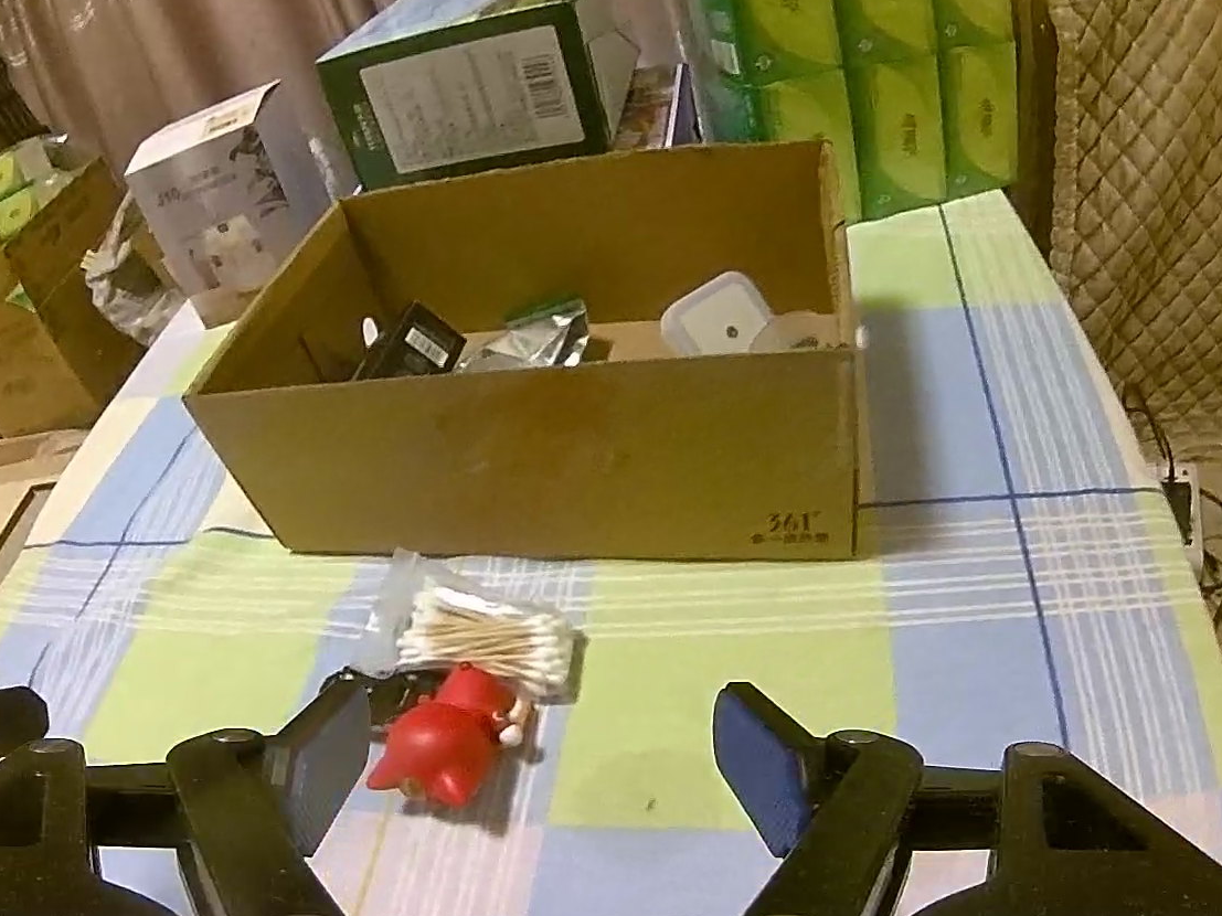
Q1. Up or down in the image: which way must the cardboard box at pixel (x=227, y=188) move to reach the red toy?
A1. down

Q2. The cardboard box at pixel (x=227, y=188): which way does the red toy have to move to get there, right or left?
A2. left

Q3. Is the red toy narrow enough to fit between the fingers when they open to 56 mm? Write 1 for yes and 0 for no.
A3. 1

Q4. Compared with the cardboard box at pixel (x=227, y=188), is the red toy closer to the camera or farther from it?
A4. closer

